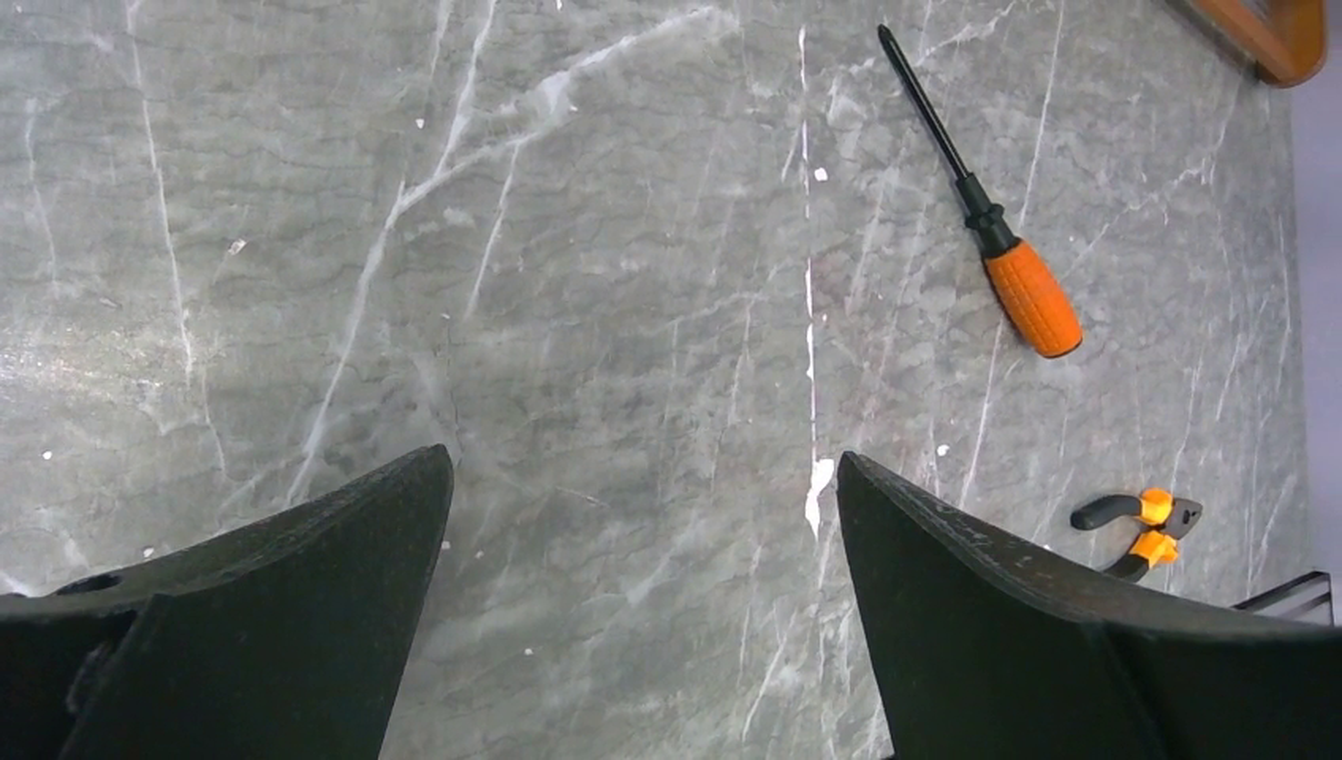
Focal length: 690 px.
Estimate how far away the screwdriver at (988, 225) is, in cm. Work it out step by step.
True size ≈ 16.8 cm
Edge pixels: (891, 64), (1065, 353)
Size in the image = √((1065 - 891)² + (353 - 64)²) = 337 px
Depth = focal length × true size / size in the image = 690 × 16.8 / 337 = 34.4 cm
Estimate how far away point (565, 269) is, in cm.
22.6
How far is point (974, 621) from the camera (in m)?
0.08
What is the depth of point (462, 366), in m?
0.21
